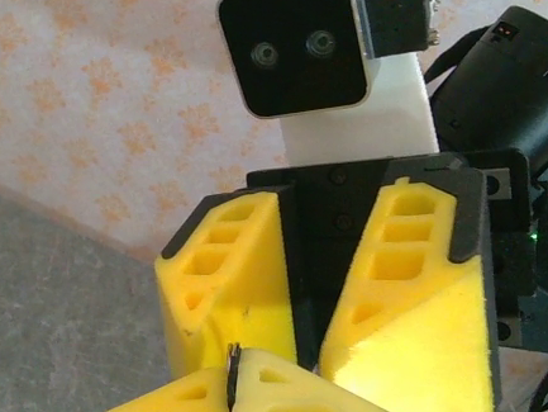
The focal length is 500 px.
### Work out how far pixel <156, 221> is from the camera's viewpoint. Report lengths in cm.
73.6 centimetres

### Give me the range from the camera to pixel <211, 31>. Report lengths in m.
0.602 metres

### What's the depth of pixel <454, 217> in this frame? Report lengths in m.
0.118 metres

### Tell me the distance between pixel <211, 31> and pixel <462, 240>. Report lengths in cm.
55.3 centimetres

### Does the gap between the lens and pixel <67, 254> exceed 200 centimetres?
no

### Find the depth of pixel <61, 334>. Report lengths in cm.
55.7 centimetres

